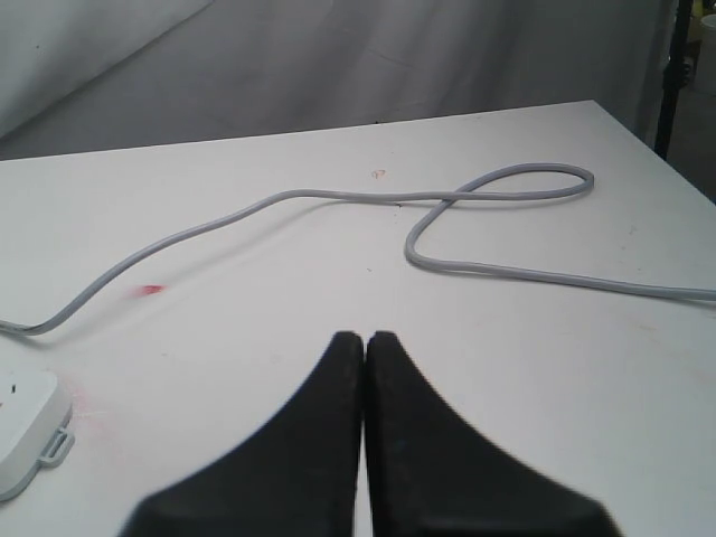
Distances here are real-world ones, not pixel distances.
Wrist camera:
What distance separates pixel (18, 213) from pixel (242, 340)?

319 millimeters

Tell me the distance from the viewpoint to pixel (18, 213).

543 millimeters

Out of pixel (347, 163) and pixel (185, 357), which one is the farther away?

Pixel (347, 163)

